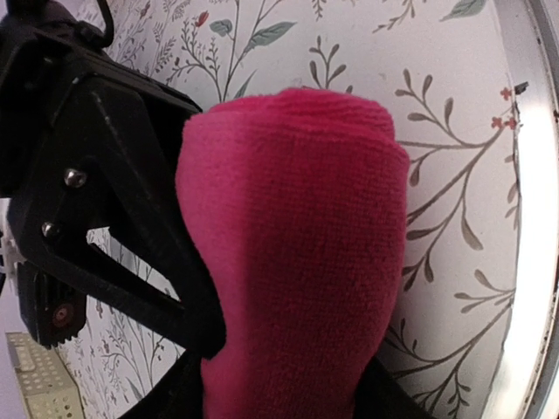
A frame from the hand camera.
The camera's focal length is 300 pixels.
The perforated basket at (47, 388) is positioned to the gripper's left.
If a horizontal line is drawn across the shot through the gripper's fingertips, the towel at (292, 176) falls above it.
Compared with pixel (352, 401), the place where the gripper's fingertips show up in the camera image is higher.
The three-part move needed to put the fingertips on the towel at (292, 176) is 0 centimetres right, 7 centimetres up and 1 centimetre back.
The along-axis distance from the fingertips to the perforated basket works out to 6 centimetres.
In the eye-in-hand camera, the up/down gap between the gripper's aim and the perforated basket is 23 centimetres down.
